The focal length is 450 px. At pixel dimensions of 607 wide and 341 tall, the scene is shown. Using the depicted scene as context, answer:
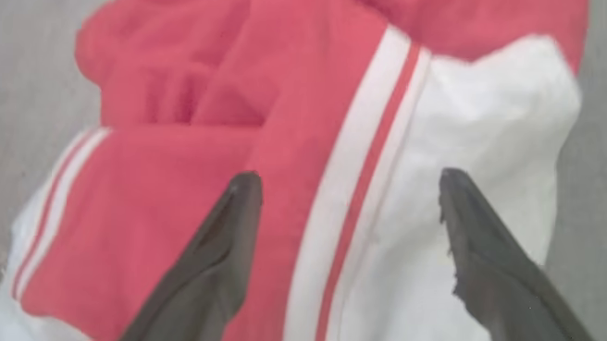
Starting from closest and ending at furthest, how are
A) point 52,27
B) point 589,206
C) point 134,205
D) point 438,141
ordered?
point 438,141 → point 134,205 → point 589,206 → point 52,27

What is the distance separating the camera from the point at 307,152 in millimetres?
125

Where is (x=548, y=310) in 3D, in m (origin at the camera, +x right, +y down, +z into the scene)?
(0.037, 0.021, 0.066)

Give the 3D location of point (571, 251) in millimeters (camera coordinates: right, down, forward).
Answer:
(104, 32, 168)

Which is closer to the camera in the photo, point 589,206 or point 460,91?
point 460,91

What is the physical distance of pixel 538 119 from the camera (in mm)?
131

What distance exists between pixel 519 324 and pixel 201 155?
0.105 metres

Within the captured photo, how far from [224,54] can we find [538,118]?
0.353ft

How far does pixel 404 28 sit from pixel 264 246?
0.262 feet

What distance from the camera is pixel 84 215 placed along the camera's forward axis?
148 mm

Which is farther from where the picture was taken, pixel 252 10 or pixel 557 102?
pixel 252 10

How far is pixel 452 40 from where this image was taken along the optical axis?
0.454 feet

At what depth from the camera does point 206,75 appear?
0.164 metres

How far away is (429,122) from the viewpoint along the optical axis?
0.122 meters

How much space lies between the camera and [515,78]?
126 millimetres

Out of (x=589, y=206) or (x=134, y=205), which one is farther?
(x=589, y=206)

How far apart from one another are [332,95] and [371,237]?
41 millimetres

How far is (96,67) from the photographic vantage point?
20.1 centimetres

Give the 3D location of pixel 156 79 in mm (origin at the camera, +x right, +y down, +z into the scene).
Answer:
(-55, -35, 175)

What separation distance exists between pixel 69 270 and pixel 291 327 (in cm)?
6.9

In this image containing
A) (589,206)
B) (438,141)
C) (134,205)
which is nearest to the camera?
(438,141)

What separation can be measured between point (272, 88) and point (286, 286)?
0.060 meters

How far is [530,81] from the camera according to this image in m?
0.126
